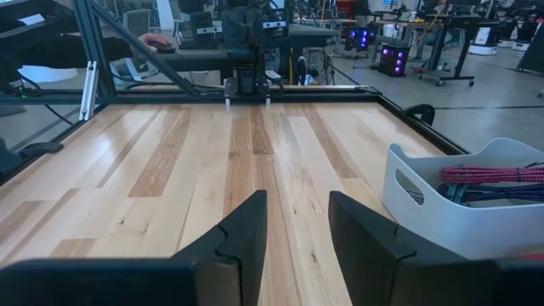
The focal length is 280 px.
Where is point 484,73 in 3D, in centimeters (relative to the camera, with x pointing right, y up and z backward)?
(357.7, 135.2, -459.8)

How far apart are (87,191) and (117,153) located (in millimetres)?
107

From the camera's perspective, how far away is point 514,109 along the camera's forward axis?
3.12 metres

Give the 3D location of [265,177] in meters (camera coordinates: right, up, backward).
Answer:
(-0.009, -0.035, -0.416)

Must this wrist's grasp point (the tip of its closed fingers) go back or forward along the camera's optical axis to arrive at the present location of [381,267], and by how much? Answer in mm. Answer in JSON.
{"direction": "back", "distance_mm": 43}

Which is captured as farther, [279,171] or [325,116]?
[325,116]

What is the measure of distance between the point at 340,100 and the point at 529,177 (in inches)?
18.73

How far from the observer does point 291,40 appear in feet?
3.48

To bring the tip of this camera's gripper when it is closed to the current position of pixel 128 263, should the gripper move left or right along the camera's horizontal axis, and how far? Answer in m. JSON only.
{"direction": "left", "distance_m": 0.029}

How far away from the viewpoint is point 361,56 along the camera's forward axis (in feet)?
17.05

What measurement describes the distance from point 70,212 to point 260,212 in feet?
1.16

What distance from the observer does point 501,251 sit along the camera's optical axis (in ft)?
0.91

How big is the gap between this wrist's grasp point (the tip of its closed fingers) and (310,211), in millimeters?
250

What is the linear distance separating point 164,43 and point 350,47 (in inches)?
187.67

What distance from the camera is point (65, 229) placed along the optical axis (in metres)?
0.31

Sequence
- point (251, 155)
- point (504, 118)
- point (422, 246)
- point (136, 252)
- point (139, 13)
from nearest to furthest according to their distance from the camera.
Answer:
1. point (422, 246)
2. point (136, 252)
3. point (251, 155)
4. point (139, 13)
5. point (504, 118)

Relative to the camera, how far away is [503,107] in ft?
10.42

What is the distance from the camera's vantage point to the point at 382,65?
4584mm

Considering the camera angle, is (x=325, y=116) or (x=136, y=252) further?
(x=325, y=116)

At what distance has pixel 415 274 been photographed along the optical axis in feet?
0.17

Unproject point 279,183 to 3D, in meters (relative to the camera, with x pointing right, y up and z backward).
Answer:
(0.011, -0.042, -0.403)

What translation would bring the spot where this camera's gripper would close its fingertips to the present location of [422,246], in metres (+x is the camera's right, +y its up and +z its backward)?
(0.024, -0.003, 0.046)

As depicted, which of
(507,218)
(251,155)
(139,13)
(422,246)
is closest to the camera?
(422,246)

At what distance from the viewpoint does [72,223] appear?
32.0 cm

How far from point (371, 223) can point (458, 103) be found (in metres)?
3.97

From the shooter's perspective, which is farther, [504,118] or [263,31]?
[504,118]

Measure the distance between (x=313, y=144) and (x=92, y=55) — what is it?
54.1 cm
